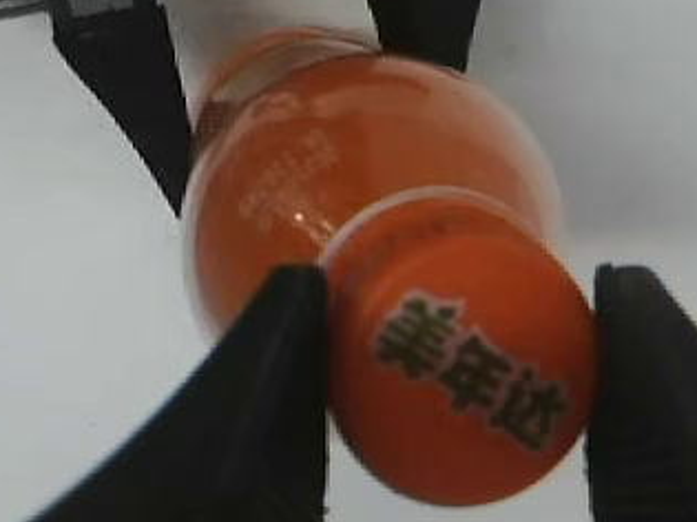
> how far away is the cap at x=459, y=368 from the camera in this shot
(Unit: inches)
4.2 in
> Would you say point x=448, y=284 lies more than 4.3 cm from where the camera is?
Yes
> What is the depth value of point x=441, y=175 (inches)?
5.6 in
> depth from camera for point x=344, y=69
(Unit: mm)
163 mm
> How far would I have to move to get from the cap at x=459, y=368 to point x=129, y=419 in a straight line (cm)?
25.9 cm
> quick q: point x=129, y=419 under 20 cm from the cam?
No
